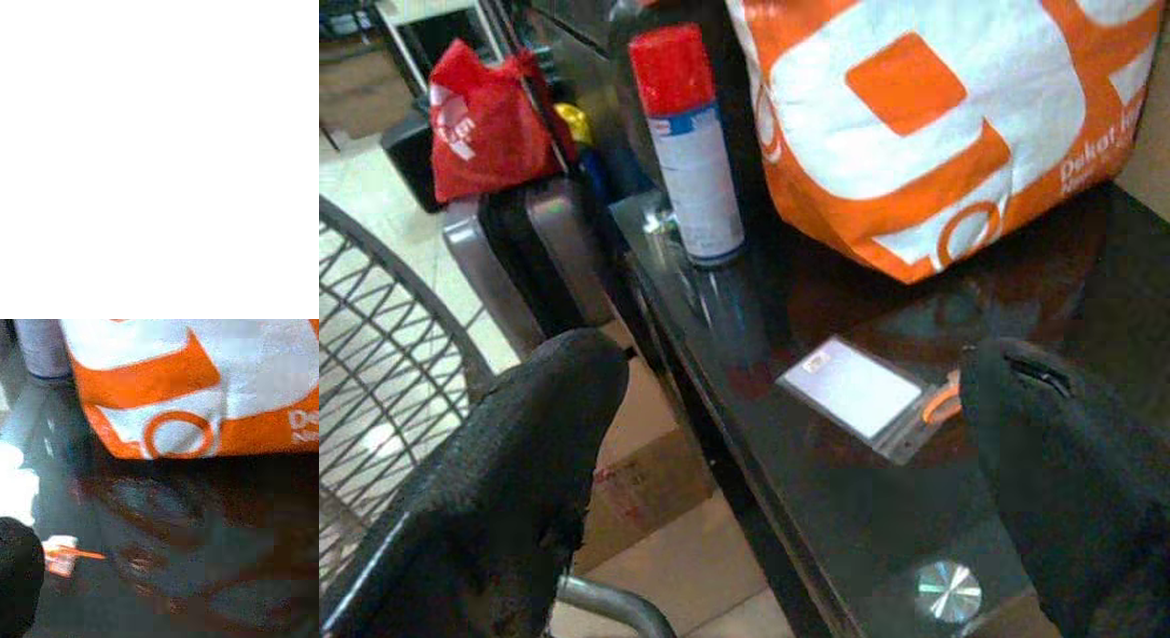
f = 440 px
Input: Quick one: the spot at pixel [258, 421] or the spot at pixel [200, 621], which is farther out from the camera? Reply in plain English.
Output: Looks like the spot at pixel [258, 421].
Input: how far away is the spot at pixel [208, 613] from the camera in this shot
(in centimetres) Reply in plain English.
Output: Close to 28.8 cm.
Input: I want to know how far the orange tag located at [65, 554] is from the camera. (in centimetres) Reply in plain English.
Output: Maybe 31.4 cm.
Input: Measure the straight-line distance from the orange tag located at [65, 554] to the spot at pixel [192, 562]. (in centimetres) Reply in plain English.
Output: approx 9.3 cm
